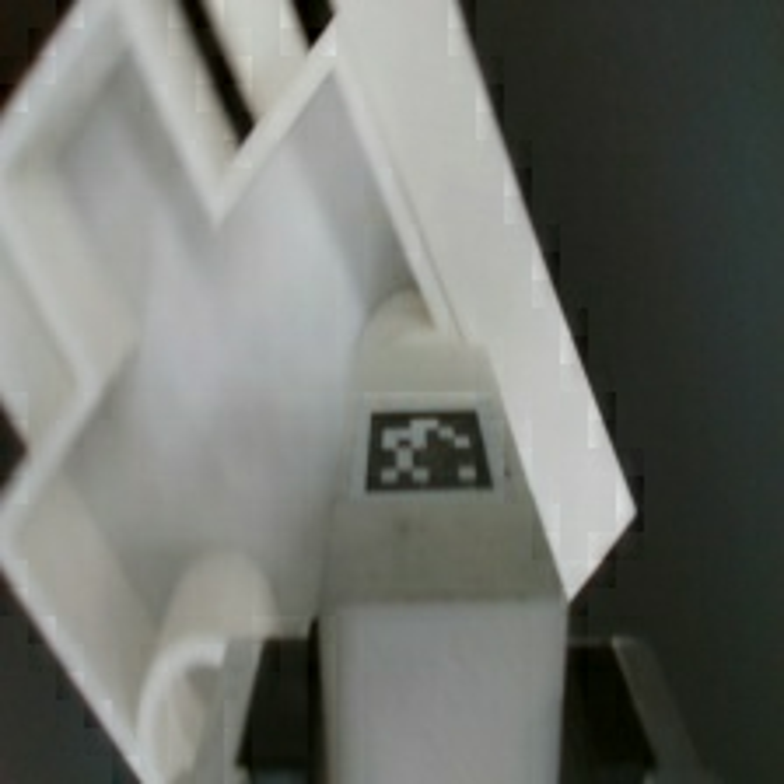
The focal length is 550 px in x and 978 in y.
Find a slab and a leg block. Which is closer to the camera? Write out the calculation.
Slab: at (211, 316), depth ≈ 15.0 cm
Leg block: at (432, 526), depth ≈ 7.7 cm
Depths: 7.7 < 15.0
Closer: leg block
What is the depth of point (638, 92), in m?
0.15
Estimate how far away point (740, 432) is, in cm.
17.2
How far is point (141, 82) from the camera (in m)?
0.14
